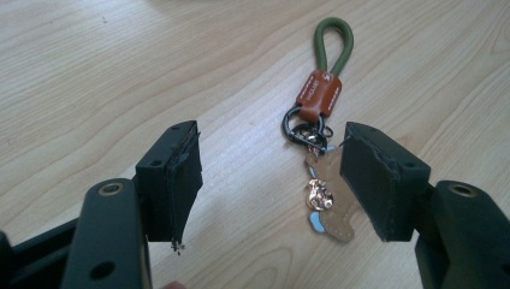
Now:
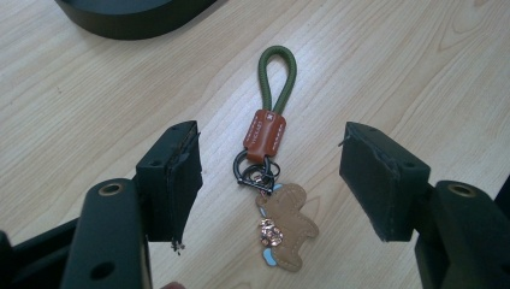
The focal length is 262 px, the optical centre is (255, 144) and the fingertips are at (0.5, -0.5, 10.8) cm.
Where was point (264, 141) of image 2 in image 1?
[320, 99]
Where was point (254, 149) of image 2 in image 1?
[309, 106]
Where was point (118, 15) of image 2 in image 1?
out of view
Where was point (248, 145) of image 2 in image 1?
[302, 101]
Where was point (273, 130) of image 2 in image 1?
[329, 91]
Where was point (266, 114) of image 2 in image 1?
[323, 75]
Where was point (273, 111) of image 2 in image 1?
[330, 73]
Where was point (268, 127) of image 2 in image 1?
[325, 86]
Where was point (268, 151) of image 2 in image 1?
[324, 109]
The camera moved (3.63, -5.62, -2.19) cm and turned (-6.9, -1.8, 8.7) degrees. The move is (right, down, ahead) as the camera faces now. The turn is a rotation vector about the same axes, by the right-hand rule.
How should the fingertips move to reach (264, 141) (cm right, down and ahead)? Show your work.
Same point in image 1: (320, 99)
Lens distortion: small
Without the rotation = (320, 99) rotated by (6.9, 1.8, -8.7) degrees = (321, 55)
Shift in y = 55 − 141 = -86 px
Pixels from centre = 55 − 144 = -89 px
Depth = (focal length × move down − pixels from centre × move ahead) ÷ shift = (262 × (-5.62) − (-89) × (-2.19)) ÷ (-86) = (-1472.44 − 194.91) ÷ (-86) = -1667.35 ÷ (-86) = 19.4 cm
Right of the camera = (x − centre x) × depth ÷ focal length = (264 − 255) × 19.4 ÷ 262 = 0.7 cm
Down from the camera = (y − centre y) × depth ÷ focal length = (141 − 144) × 19.4 ÷ 262 = -0.2 cm
Offset = (right, down, depth) − fingertips = (0.7, -0.2, 19.4) − (0.5, -0.5, 10.8) = (0.2, 0.3, 8.6) cm
Is that point where the fingertips would close? no
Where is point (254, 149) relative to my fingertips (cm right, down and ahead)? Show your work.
Same point in image 1: (309, 106)
Lens distortion: small
Without the rotation = (309, 106) rotated by (6.9, 1.8, -8.7) degrees = (310, 64)
Shift in y = 64 − 149 = -85 px
Pixels from centre = 64 − 144 = -80 px
Depth = (focal length × move down − pixels from centre × move ahead) ÷ shift = (262 × (-5.62) − (-80) × (-2.19)) ÷ (-85) = (-1472.44 − 175.2) ÷ (-85) = -1647.64 ÷ (-85) = 19.4 cm
Right of the camera = (x − centre x) × depth ÷ focal length = (254 − 255) × 19.4 ÷ 262 = -0.1 cm
Down from the camera = (y − centre y) × depth ÷ focal length = (149 − 144) × 19.4 ÷ 262 = 0.4 cm
Offset = (right, down, depth) − fingertips = (-0.1, 0.4, 19.4) − (0.5, -0.5, 10.8) = (-0.6, 0.9, 8.6) cm
Is that point where the fingertips would close? no
